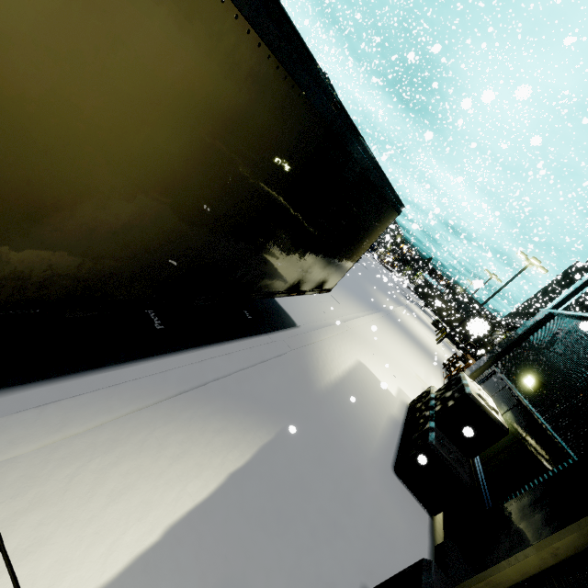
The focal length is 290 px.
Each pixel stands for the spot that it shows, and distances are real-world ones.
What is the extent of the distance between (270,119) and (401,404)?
8442 mm

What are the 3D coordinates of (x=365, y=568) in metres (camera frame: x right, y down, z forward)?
(0.86, 3.33, 3.57)

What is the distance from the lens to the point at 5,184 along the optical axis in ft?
5.30

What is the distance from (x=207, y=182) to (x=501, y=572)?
18.1 ft

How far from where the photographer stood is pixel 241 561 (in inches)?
107

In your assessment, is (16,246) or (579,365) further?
(579,365)

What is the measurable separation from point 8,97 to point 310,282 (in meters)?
5.31

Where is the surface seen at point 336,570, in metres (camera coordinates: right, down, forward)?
(0.48, 3.09, 3.29)

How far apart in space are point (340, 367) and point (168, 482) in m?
5.50

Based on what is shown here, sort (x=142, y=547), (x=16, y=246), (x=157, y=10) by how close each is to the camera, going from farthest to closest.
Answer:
(x=142, y=547), (x=16, y=246), (x=157, y=10)

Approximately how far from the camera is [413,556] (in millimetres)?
4270

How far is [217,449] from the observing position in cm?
343

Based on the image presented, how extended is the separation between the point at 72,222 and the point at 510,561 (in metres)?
5.77

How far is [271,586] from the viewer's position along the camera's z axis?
272 centimetres

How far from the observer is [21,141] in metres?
1.53

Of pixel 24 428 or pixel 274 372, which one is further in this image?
pixel 274 372

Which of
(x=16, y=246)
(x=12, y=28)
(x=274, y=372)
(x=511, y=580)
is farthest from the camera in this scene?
(x=274, y=372)

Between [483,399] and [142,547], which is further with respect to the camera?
[483,399]

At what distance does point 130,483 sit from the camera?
2596 mm

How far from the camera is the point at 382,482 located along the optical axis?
511 centimetres

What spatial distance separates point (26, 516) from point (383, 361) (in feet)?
33.7

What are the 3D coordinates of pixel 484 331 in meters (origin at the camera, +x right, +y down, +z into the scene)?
(1.33, 0.26, 2.05)

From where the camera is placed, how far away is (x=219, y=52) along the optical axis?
1.86 metres
